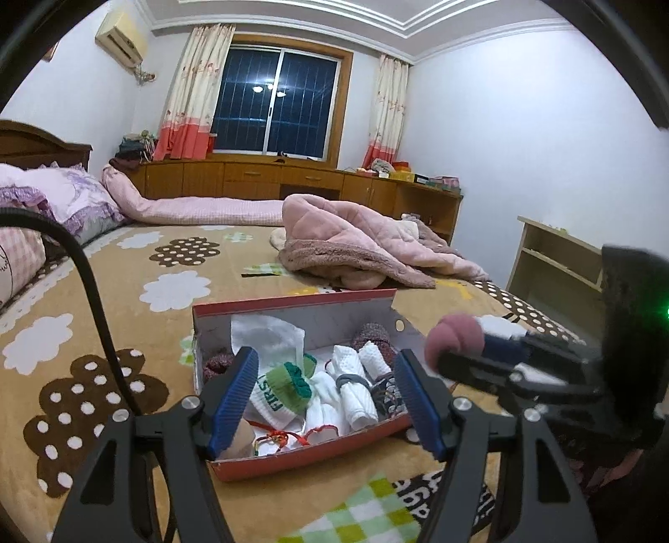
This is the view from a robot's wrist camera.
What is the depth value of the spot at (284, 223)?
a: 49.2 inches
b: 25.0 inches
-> b: 25.0 inches
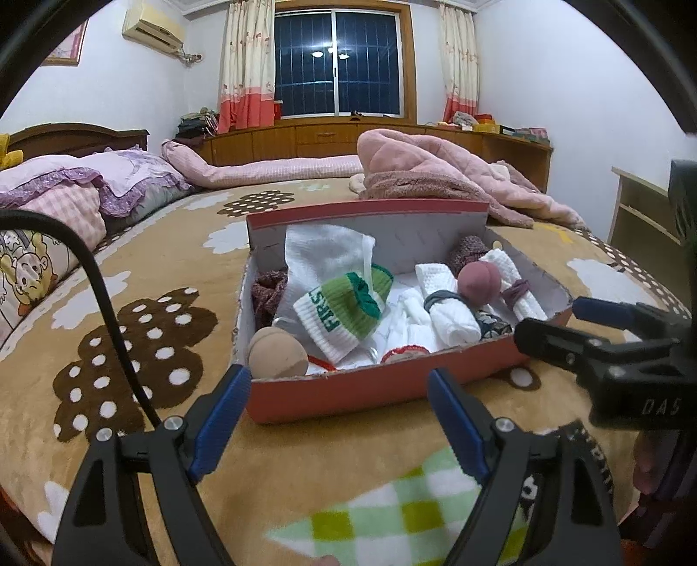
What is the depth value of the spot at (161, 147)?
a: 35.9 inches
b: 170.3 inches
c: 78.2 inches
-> a: 35.9 inches
